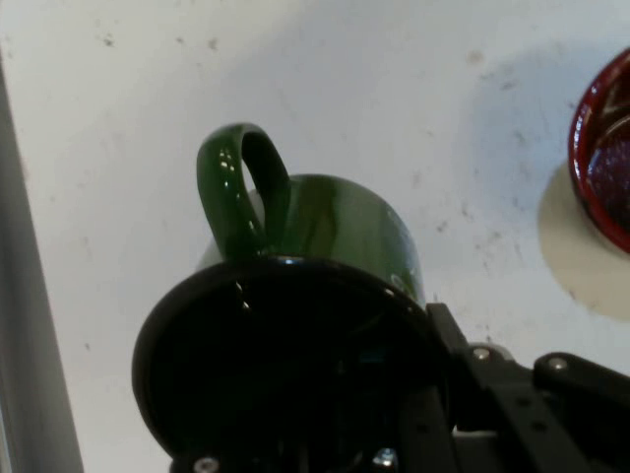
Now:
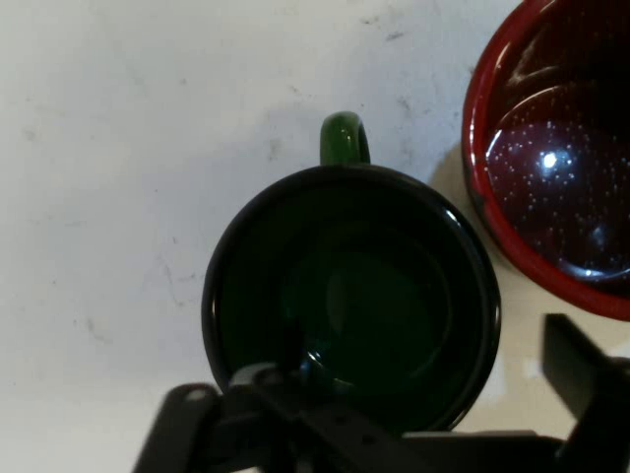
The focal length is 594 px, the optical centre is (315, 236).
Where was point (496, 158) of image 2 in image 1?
[597, 171]
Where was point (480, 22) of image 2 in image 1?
[576, 68]
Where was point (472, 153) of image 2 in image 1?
[576, 169]
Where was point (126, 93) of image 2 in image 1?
[303, 147]
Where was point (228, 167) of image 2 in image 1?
[383, 194]
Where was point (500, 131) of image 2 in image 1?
[599, 150]
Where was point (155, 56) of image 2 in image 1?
[322, 118]
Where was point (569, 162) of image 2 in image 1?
out of view
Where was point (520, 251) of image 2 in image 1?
[617, 234]
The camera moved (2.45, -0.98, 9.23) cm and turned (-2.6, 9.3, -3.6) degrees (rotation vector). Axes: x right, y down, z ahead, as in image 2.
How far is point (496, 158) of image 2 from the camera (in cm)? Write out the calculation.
Same point in image 1: (597, 171)
Lens distortion: small
With the camera's turn undone = (597, 171) rotated by (2.6, -9.3, 3.6) degrees = (492, 162)
Disparity in x = 492 - 496 = -4 px, too small to triangulate
Depth ≈ 24.8 cm
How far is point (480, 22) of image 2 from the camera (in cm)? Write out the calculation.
Same point in image 1: (576, 68)
Lens distortion: small
With the camera's turn undone = (576, 68) rotated by (2.6, -9.3, 3.6) degrees = (480, 62)
Disparity in y = 62 - 22 = 40 px
Pixels from centre = 62 - 236 = -174 px
Depth = (focal length × move down - pixels from centre × move ahead) / disparity = (594 × (-0.98) - (-174) × 9.23) / 40 = (-582.12 - (-1606.02)) / 40 = 1023.9 / 40 = 25.6 cm
